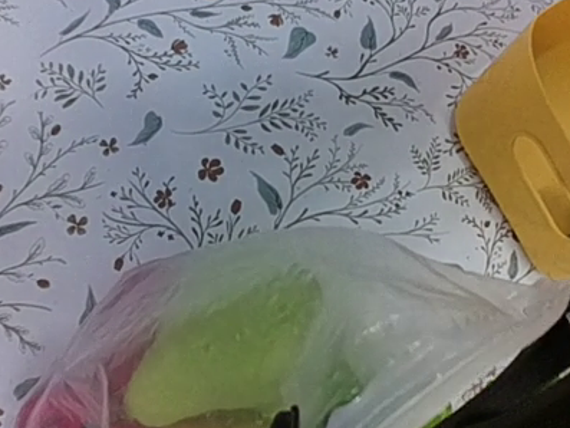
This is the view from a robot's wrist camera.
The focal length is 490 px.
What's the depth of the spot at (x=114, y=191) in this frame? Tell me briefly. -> Relative to the camera, the spot at (x=114, y=191) sits at a depth of 29.6 cm.
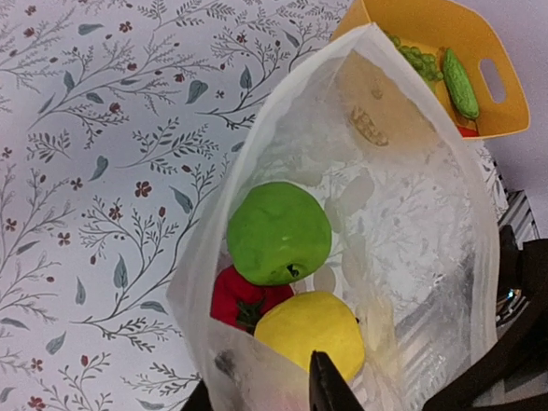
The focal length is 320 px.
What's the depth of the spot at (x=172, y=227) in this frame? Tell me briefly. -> Relative to the camera, the spot at (x=172, y=227) sits at a depth of 29.5 cm.
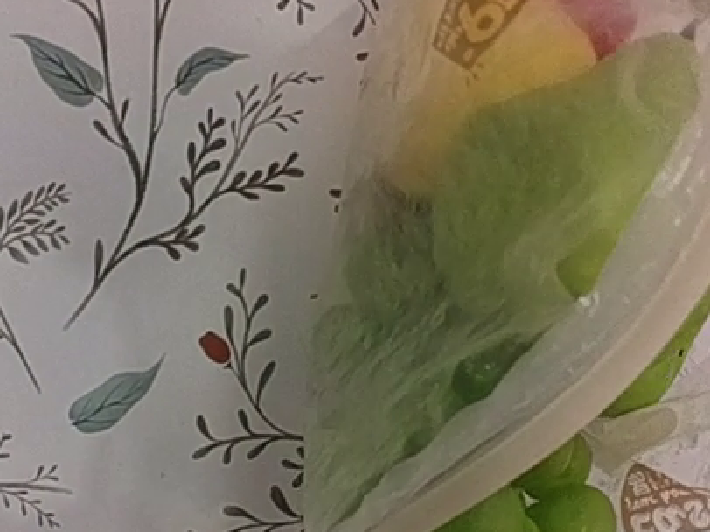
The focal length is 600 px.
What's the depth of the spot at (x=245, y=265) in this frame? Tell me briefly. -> Relative to the camera, the spot at (x=245, y=265) sits at a depth of 17.9 cm.
